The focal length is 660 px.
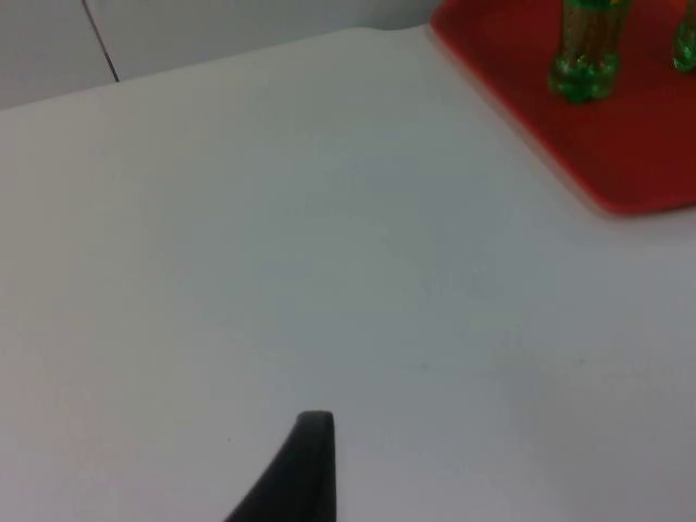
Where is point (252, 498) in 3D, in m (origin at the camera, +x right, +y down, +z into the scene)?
(-0.013, 0.029, 0.086)

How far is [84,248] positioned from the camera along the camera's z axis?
0.566 meters

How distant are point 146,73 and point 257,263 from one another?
1.030ft

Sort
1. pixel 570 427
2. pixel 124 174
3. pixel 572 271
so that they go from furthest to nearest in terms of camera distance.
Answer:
pixel 124 174
pixel 572 271
pixel 570 427

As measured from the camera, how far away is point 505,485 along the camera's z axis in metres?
0.401

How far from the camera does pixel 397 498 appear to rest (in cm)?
40.2

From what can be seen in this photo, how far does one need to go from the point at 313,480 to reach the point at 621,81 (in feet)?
2.089

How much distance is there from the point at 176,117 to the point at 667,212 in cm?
46.3

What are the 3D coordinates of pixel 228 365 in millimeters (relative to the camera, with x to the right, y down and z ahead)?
(-88, 66, 475)

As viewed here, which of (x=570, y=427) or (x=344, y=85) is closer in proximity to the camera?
(x=570, y=427)

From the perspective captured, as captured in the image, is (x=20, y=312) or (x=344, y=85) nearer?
(x=20, y=312)

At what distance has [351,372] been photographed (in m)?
0.462

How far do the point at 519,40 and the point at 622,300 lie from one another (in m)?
0.345

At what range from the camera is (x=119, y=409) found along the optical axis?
1.509 ft

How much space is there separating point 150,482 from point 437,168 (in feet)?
1.135

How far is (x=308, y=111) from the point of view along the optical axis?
66.2 cm

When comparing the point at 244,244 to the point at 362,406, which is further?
the point at 244,244

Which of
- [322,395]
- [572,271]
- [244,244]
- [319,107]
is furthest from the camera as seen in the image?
[319,107]

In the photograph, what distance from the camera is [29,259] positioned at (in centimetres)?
56.3

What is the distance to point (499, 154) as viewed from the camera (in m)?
0.593

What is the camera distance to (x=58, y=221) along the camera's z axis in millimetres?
591

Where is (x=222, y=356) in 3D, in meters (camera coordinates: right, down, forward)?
(-0.094, 0.060, 0.481)

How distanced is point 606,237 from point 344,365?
22.9 cm
